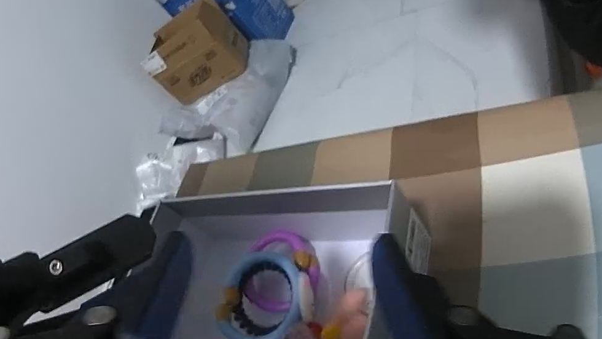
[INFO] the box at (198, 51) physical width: 29 cm
